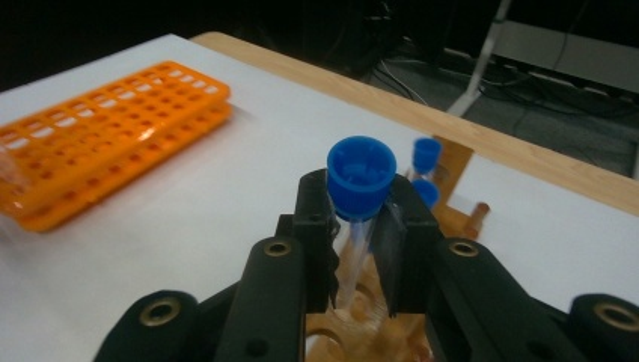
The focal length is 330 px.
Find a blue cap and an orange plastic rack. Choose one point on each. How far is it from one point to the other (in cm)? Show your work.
Blue cap: at (427, 151), depth ≈ 19.2 cm
Orange plastic rack: at (80, 147), depth ≈ 30.6 cm
Offset in the image plane ≈ 28.9 cm
Depth offset = 30.6 - 19.2 = 11.4 cm
Straight-line distance = sqrt(offset in the image plane^2 + depth offset^2) = sqrt(28.9^2 + 11.4^2) = 31.1 cm
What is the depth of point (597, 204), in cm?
33.4
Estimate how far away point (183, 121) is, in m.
0.351
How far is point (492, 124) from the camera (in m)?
1.510
